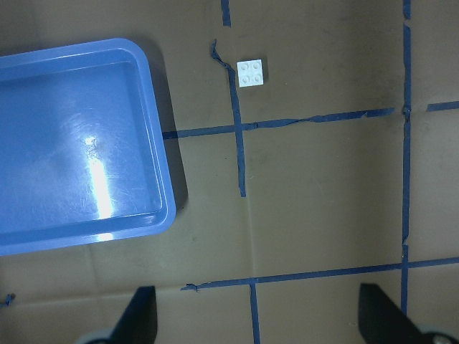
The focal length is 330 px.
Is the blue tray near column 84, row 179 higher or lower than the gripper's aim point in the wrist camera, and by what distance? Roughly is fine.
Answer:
up by 17mm
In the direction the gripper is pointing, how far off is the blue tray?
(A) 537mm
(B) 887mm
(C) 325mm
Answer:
C
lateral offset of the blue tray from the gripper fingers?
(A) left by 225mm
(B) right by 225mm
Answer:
A
